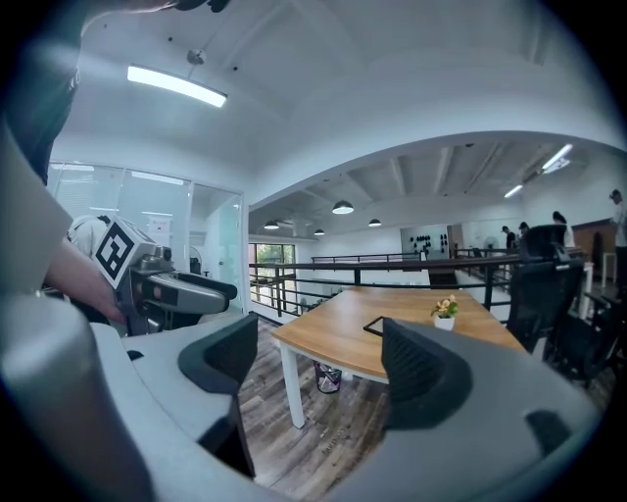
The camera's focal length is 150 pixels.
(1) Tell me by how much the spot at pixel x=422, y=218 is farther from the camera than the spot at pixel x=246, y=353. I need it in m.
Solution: around 5.00 m
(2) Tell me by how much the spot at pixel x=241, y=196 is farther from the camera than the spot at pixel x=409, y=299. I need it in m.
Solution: around 1.69 m
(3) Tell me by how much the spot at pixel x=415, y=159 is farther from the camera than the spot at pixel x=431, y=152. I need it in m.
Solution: around 0.42 m
